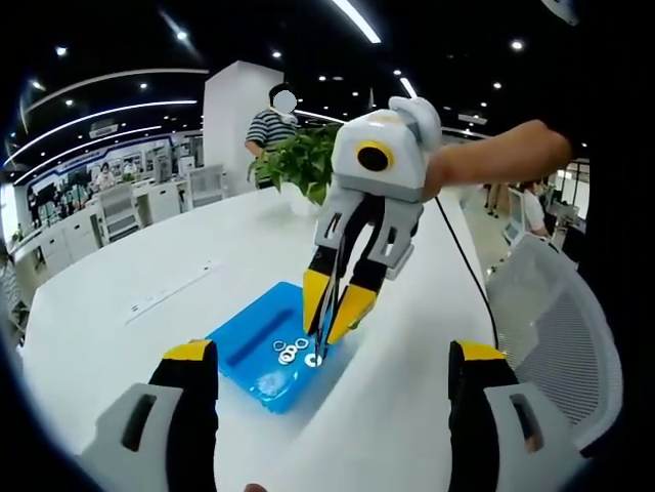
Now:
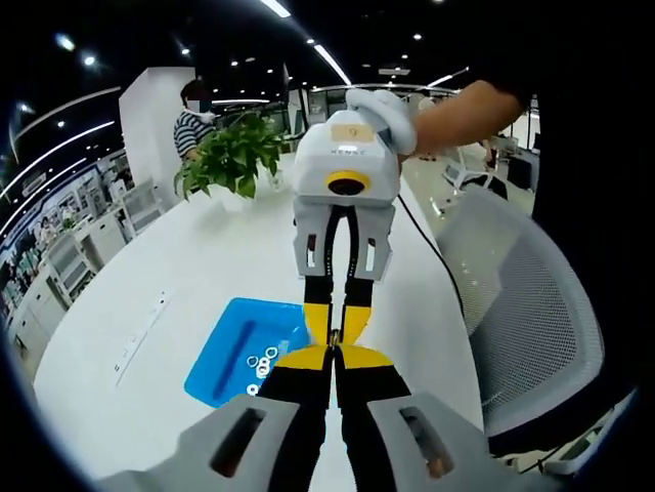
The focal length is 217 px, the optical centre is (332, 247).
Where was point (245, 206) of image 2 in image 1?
[311, 211]
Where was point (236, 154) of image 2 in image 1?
[315, 159]
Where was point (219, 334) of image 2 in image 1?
[255, 309]
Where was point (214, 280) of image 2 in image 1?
[264, 265]
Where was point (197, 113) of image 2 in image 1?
[280, 113]
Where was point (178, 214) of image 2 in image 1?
[241, 202]
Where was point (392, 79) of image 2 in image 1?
[470, 126]
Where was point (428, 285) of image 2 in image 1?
[468, 324]
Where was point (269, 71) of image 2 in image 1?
[355, 94]
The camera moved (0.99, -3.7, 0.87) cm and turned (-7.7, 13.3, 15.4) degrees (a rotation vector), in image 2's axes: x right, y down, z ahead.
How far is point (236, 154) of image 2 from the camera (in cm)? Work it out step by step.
Match in image 1: (315, 159)
Lens distortion: too large to triangulate
Estimated depth ≈ 54.6 cm
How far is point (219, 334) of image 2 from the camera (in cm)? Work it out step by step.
Match in image 1: (255, 309)
Lens distortion: too large to triangulate
Estimated depth ≈ 25.6 cm
